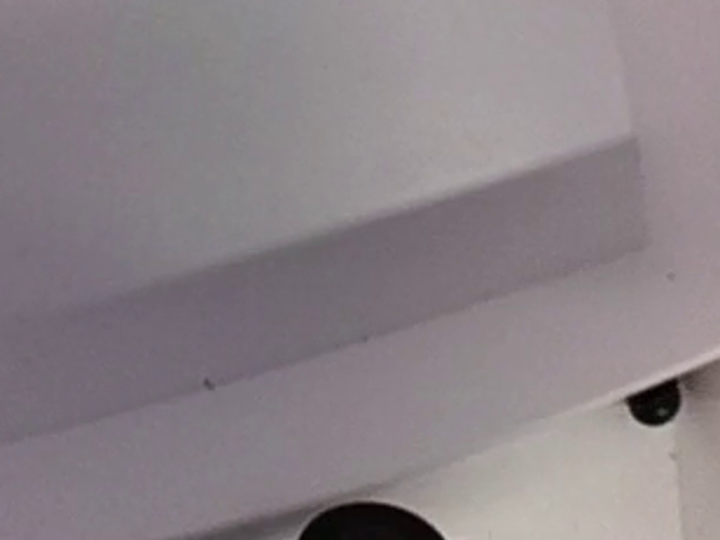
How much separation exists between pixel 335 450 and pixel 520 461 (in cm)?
3.4

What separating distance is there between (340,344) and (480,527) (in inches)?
1.59

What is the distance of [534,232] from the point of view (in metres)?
0.109

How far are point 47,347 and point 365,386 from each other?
4.3 centimetres

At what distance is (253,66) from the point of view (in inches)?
3.74

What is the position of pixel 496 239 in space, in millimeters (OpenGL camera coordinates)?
(19, 4, -108)

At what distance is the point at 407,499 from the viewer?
0.387ft

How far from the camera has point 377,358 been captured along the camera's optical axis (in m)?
0.107

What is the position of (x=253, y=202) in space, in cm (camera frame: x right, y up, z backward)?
(-1.3, 0.9, -10.0)

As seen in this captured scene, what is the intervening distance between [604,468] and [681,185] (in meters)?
0.049

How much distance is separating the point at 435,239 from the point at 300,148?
0.072ft

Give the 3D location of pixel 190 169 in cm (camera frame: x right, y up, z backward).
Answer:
(-2.1, 1.2, -9.7)

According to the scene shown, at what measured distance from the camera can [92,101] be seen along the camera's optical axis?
0.093 m

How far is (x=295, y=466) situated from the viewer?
0.100 metres

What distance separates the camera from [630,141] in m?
0.108

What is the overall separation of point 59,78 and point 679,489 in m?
0.118

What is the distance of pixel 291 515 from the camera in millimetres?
100

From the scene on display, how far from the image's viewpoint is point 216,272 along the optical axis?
4.01 inches
